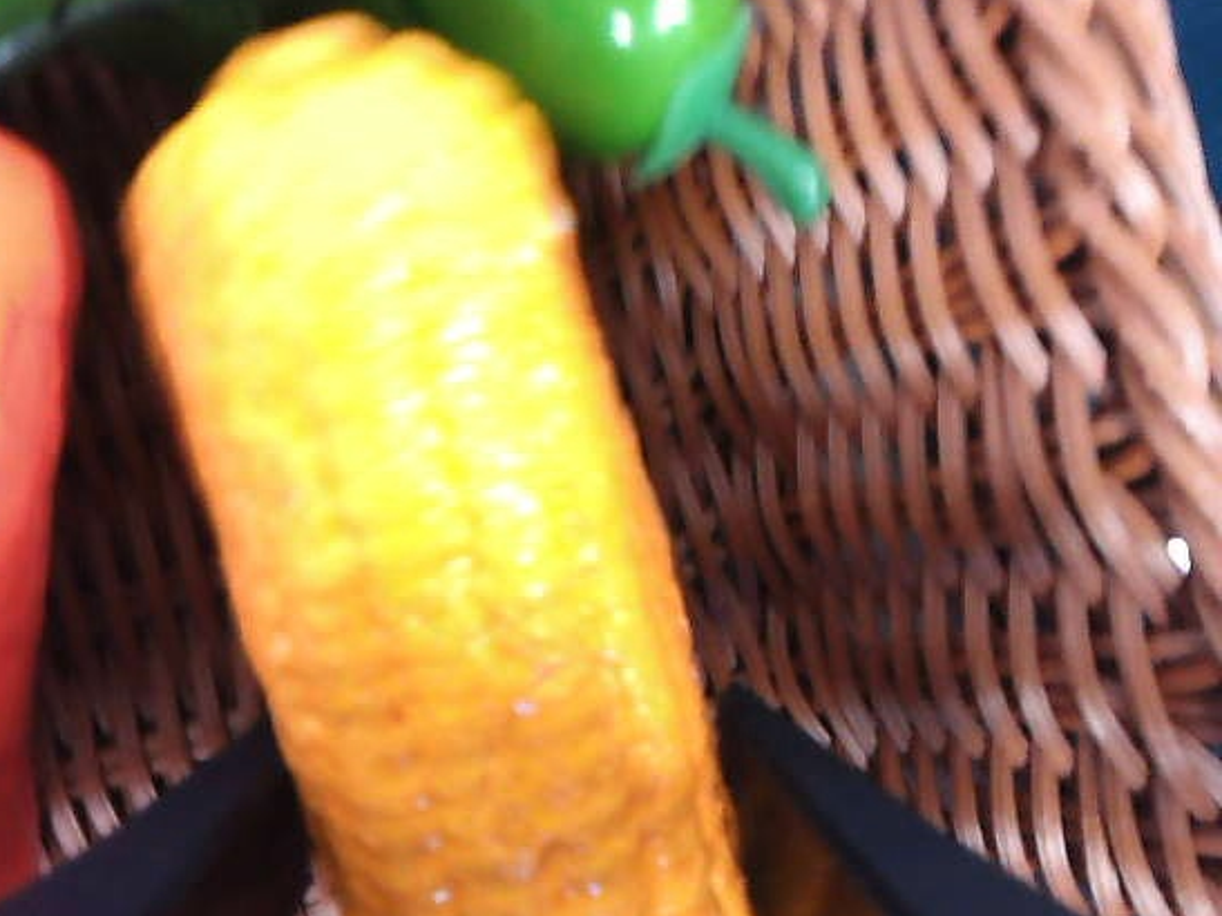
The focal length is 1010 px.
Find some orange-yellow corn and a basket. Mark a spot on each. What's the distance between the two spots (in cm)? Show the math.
Orange-yellow corn: at (461, 561), depth ~ 8.7 cm
Basket: at (910, 494), depth ~ 11.9 cm
Difference in the image plane ~ 5.1 cm
Depth difference = 11.9 - 8.7 = 3.2 cm
Total distance = sqrt(difference in the image plane**2 + depth difference**2) = sqrt(5.1**2 + 3.2**2) = 6.0 cm
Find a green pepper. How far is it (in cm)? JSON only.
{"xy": [575, 14], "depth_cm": 10.6}
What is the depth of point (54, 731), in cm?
13.9
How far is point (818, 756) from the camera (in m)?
0.100
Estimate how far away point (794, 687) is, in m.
0.139
